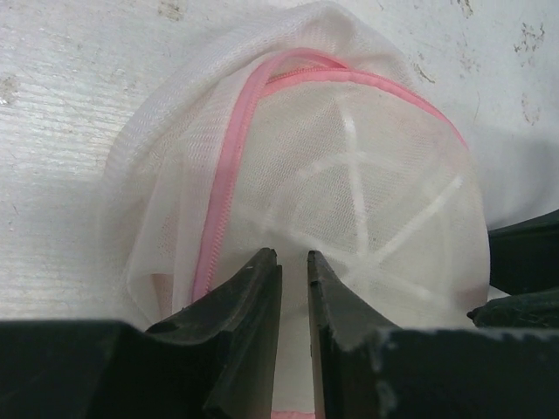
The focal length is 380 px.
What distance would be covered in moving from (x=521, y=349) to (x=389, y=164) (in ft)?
0.427

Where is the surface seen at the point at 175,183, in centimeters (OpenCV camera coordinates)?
(-3.7, -0.9, 13.8)

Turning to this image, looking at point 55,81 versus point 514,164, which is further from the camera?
point 514,164

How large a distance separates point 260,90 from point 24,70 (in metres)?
0.080

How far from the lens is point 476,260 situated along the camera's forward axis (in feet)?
0.572

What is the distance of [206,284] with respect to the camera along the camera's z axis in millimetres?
127

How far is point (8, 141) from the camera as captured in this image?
0.437 feet

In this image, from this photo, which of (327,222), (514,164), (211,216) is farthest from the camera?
(514,164)

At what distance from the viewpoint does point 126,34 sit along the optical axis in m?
0.146

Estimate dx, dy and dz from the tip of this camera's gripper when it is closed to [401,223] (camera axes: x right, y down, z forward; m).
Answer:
(0.047, -0.013, 0.007)

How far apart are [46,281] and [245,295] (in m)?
0.087

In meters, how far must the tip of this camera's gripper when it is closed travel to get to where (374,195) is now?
0.042

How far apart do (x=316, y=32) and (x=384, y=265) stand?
0.098 meters

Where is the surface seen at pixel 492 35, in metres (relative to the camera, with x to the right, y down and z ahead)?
(0.136, -0.112, 0.233)

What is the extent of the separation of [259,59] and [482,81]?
0.537 ft

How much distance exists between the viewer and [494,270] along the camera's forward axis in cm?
21.6

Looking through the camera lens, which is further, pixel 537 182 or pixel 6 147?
pixel 537 182

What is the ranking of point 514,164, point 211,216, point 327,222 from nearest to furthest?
1. point 211,216
2. point 327,222
3. point 514,164

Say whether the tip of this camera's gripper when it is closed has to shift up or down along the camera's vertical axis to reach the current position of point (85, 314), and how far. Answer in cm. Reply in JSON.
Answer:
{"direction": "down", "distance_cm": 2.1}

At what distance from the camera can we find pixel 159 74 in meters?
0.152

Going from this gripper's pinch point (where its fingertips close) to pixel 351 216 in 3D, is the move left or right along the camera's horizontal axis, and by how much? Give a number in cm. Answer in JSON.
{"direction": "right", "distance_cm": 2.4}

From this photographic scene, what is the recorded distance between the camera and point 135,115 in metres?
0.148

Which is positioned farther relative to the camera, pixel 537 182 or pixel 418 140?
pixel 537 182

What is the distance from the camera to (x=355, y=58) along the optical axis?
0.522 ft

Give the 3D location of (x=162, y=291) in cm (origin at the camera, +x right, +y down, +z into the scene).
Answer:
(-4.4, 3.1, 14.4)

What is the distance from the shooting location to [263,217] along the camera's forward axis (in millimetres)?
143
